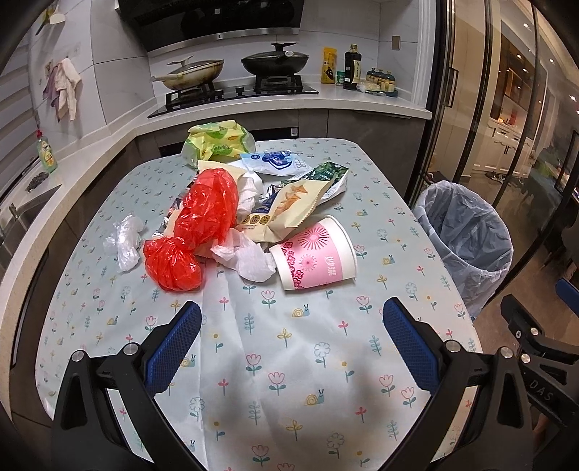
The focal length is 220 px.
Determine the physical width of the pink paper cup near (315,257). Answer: Close to 8.6 cm.
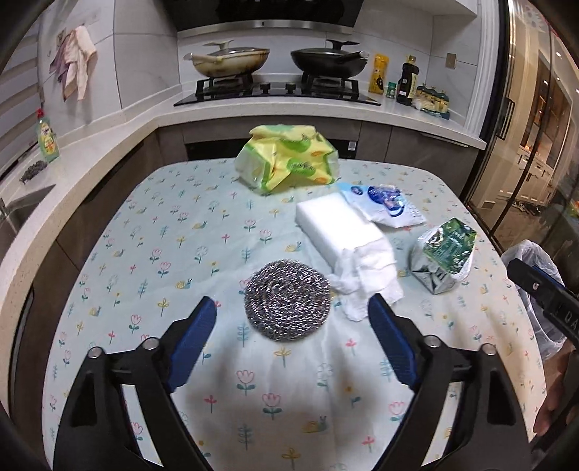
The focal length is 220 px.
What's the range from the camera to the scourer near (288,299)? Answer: 18.0 cm, roughly.
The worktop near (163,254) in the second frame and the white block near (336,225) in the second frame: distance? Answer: My estimate is 22.0 cm.
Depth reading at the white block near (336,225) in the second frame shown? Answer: That's 24.9 cm.
